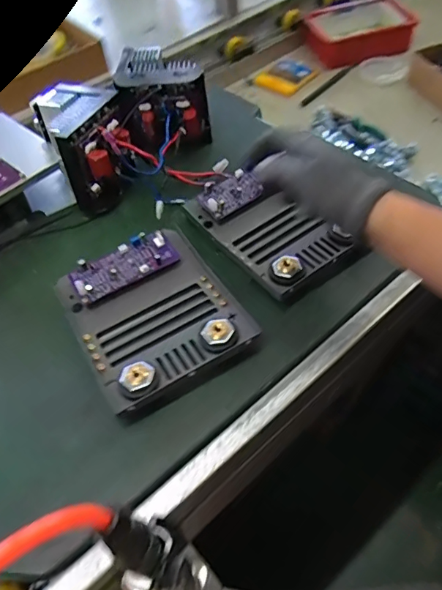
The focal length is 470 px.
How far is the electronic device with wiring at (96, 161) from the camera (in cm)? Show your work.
Opposite edges: (57, 155), (204, 77)
True size ≈ 22.1 cm
Size in pixels = sqrt((204 - 57)^2 + (155 - 77)^2) = 166 px
Distance = focal length * true size / size in pixels = 470 * 22.1 / 166 = 62.6 cm
